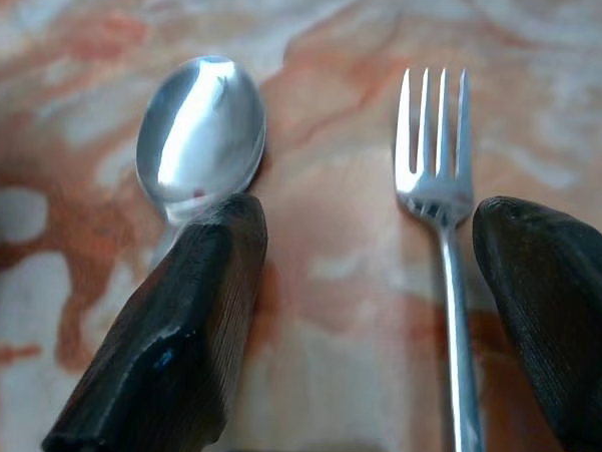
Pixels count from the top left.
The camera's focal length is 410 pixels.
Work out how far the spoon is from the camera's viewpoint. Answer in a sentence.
It's about 12.6cm away.
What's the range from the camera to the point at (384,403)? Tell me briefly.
Approximately 8.5cm.
